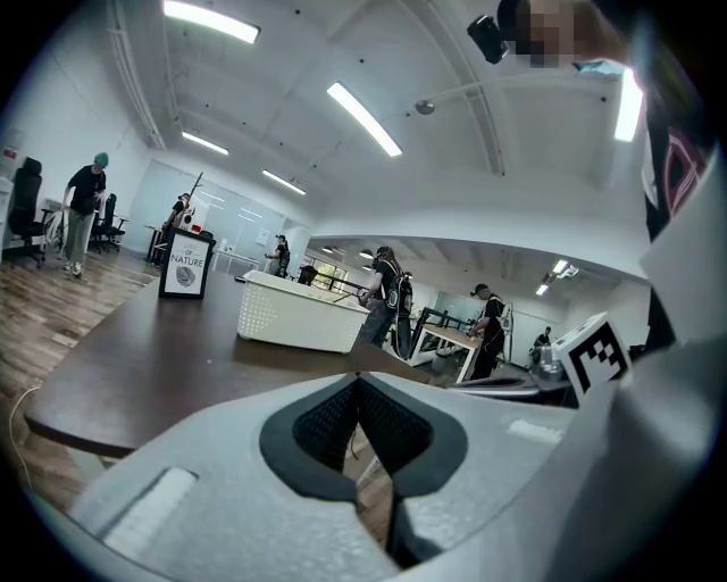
- Guess how far pixel (x=318, y=207) is from the lens. Report lengths in centimeters. Number only.
= 520
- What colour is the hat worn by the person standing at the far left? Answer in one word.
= Green
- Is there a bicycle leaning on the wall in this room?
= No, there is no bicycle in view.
- From the viewpoint of this shot, is the basket seen at (x=299, y=313) under 56 cm away? (Y/N)
= Y
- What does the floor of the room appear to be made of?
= It appears to be made of wood or wood-look planks.
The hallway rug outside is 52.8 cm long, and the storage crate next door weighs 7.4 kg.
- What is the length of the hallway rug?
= 52.8 cm
